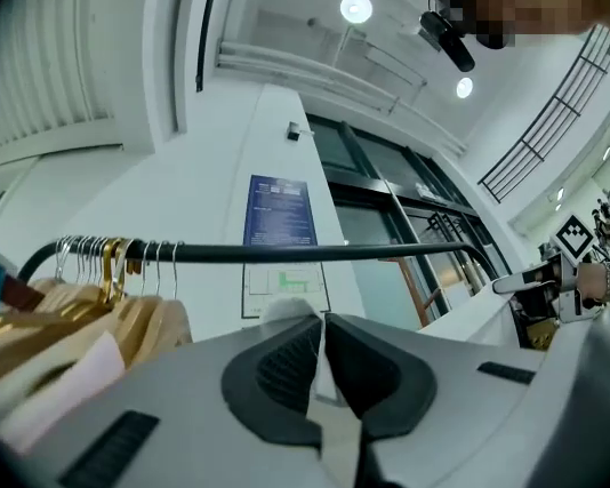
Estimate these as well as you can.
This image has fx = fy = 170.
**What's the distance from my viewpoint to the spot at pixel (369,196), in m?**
Around 1.646 meters

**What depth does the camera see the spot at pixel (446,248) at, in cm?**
Around 33.9 centimeters

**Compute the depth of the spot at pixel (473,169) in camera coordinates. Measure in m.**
Around 3.376 meters

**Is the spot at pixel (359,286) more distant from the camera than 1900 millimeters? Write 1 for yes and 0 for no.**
0

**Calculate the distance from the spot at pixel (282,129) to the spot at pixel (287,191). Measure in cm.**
Around 76.8 centimeters

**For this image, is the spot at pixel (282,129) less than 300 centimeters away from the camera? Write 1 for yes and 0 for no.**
1

